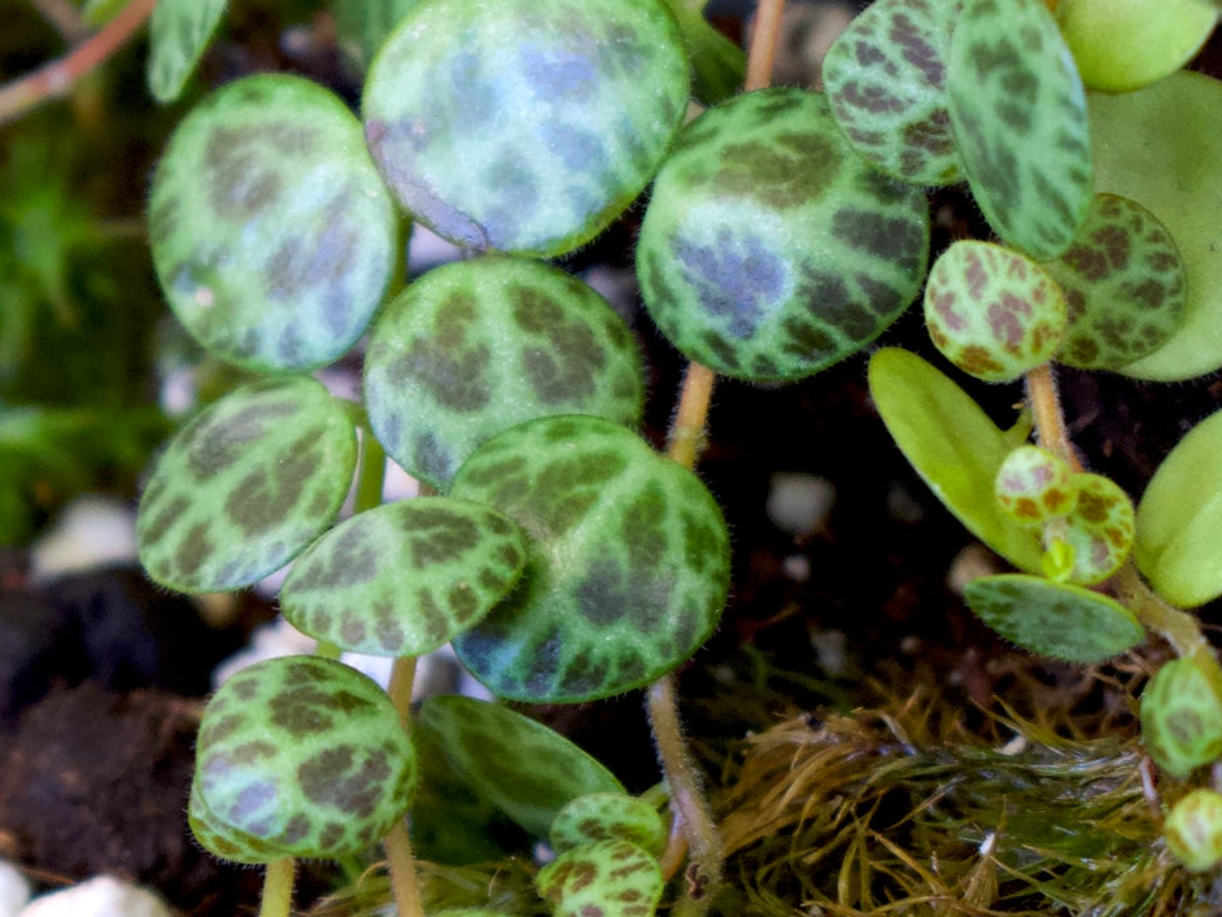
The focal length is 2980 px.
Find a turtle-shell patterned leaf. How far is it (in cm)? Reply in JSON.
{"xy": [526, 103], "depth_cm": 9.3}
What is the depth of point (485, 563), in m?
0.09
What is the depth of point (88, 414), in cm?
12.8
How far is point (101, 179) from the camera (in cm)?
13.5
